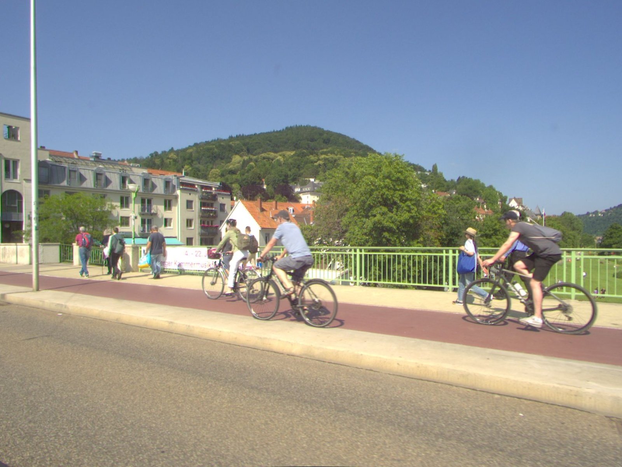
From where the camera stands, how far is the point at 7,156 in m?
41.8

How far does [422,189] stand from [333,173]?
8.70 m

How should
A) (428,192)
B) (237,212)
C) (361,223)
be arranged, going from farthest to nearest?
(237,212)
(428,192)
(361,223)

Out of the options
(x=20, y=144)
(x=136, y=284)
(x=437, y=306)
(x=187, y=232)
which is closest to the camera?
(x=437, y=306)

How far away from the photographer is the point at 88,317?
25.3ft

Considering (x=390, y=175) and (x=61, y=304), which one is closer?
(x=61, y=304)

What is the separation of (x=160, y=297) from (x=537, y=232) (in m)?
7.62

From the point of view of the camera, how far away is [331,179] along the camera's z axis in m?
38.2

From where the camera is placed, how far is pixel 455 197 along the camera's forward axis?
61314 millimetres

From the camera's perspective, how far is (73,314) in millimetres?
8127

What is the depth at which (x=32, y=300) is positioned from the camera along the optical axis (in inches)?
364

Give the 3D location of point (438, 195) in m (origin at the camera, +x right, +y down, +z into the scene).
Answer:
(12.39, -3.52, 37.03)

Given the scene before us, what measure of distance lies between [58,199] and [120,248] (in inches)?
1287

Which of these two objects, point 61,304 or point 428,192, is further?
point 428,192

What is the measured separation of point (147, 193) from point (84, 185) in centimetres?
795

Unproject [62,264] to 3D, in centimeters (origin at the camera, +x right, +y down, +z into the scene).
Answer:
(-1278, 150, 1963)

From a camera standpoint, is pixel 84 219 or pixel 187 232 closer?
pixel 84 219

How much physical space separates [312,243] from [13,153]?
49.5 m

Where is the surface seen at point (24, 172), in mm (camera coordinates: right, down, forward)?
(-32087, -6514, 42923)

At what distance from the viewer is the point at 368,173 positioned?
32820mm

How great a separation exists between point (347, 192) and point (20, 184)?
36.3 metres

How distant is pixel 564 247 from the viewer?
5218 millimetres

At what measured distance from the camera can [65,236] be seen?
40.6 metres
